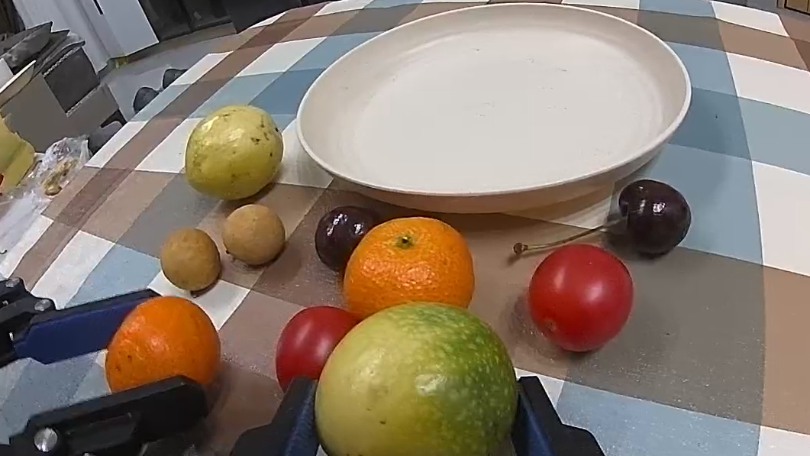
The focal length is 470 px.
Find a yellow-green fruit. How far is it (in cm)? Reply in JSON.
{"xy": [416, 393], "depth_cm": 9.4}
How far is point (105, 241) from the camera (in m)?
0.254
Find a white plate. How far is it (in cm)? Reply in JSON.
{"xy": [501, 107], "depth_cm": 23.1}
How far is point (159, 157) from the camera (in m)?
0.309
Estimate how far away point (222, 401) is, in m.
0.158
